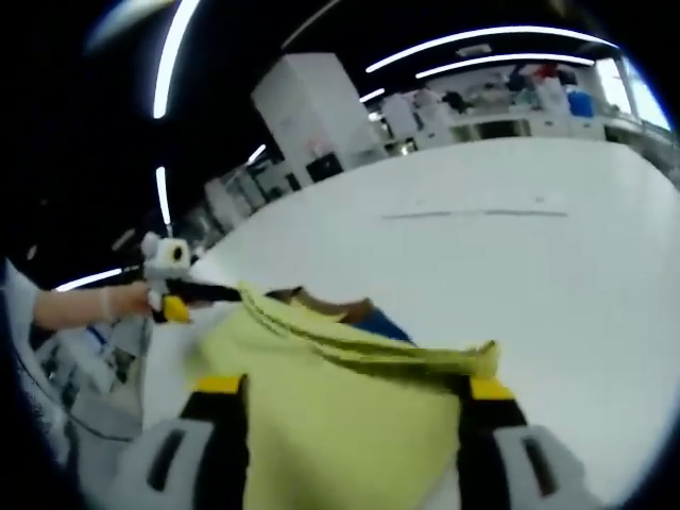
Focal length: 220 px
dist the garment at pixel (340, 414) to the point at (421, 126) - 247.8 cm
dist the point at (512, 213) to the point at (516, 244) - 7.5 cm
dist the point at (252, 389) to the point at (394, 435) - 14.2 cm
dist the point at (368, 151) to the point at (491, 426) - 279.1 cm
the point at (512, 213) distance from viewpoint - 22.2 cm
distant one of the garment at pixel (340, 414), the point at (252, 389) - The point at (252, 389)
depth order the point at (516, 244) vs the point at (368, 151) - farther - The point at (368, 151)
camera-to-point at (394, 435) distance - 10.2 cm
